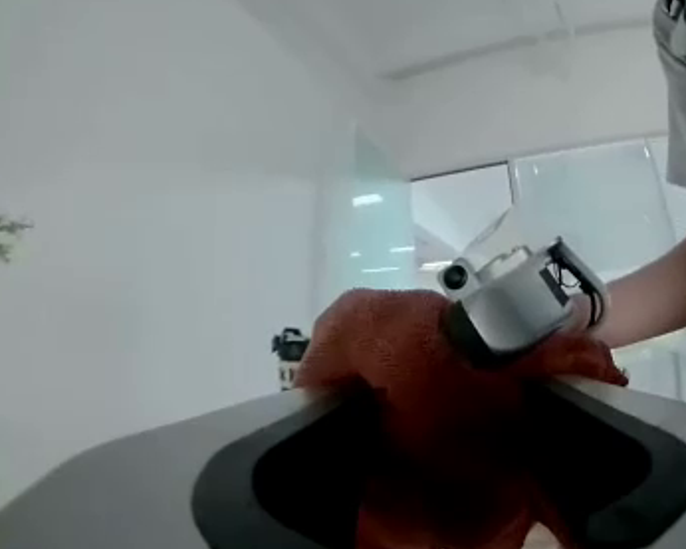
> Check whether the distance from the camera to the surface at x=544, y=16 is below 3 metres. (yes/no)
Yes.
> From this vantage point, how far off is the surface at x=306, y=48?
That's 1.55 metres.
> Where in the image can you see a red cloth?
x=413, y=401
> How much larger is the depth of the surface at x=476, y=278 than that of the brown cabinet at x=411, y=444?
I don't see any brown cabinet in this image.
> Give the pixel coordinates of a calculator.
I can't see the calculator here.
